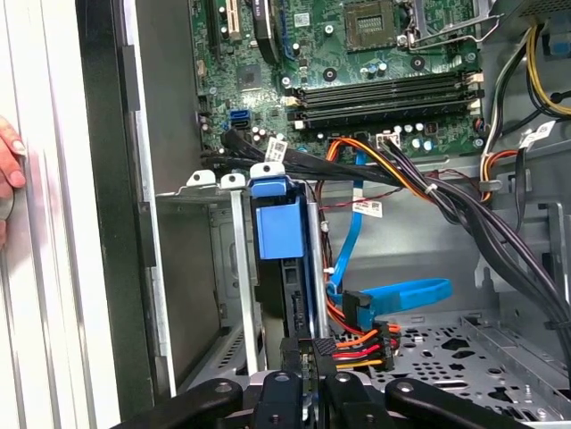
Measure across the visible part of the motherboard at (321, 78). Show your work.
Actual size: about 23.9 cm
Edges: (197, 78), (481, 78)
Apparent size = 481 - 197 = 284 px
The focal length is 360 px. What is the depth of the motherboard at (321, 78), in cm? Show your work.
Distance from the camera = focal length * actual size / apparent size = 360 * 23.9 / 284 = 30.3 cm
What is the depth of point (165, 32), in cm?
25.4
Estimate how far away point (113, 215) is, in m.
0.168
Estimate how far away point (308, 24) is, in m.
0.310
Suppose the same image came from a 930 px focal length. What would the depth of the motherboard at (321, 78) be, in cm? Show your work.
Distance from the camera = focal length * actual size / apparent size = 930 * 23.9 / 284 = 78.3 cm
